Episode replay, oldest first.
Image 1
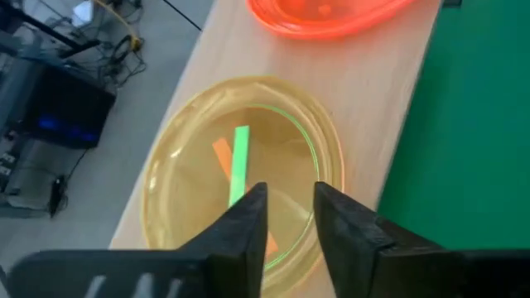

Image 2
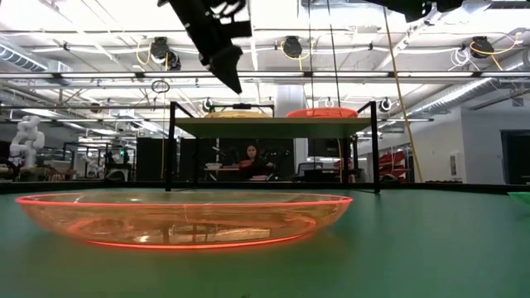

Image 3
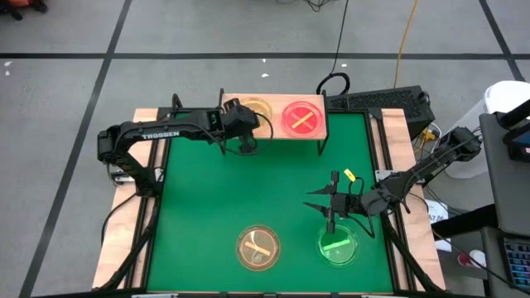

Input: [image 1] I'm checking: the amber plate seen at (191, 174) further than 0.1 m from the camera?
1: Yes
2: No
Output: 1
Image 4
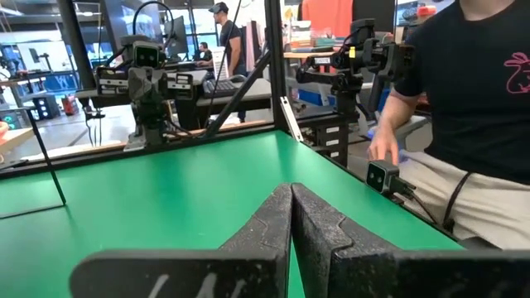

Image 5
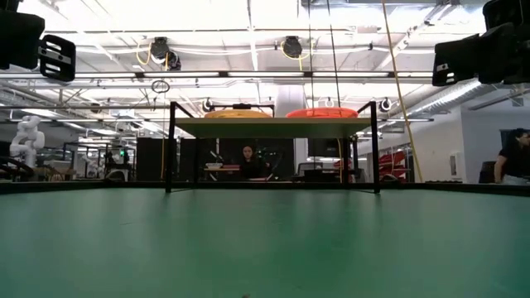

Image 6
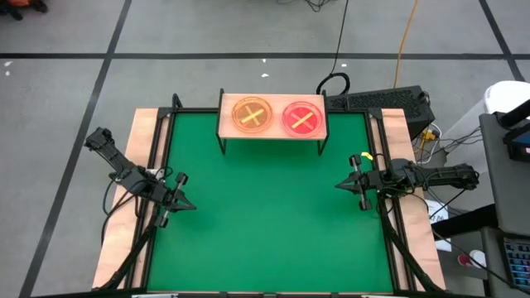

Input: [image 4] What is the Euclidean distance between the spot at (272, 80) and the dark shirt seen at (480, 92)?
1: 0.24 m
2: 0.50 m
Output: 2
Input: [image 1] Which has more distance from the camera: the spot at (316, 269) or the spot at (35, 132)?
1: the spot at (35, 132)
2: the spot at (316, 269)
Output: 1
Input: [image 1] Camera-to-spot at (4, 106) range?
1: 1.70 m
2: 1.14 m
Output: 1
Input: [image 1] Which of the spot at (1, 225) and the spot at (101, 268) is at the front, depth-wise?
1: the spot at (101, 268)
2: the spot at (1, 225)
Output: 1
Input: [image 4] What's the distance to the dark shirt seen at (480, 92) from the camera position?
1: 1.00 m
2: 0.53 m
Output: 2
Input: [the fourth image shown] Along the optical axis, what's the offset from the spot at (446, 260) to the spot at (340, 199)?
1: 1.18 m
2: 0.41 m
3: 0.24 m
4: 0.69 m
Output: 2
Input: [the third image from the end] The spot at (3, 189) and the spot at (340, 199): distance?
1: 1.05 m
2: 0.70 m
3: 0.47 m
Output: 2
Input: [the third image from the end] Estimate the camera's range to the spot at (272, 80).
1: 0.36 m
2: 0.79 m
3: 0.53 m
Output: 2
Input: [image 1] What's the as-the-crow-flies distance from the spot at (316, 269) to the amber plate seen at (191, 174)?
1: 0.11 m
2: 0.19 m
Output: 1
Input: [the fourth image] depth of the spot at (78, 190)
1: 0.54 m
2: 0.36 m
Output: 1
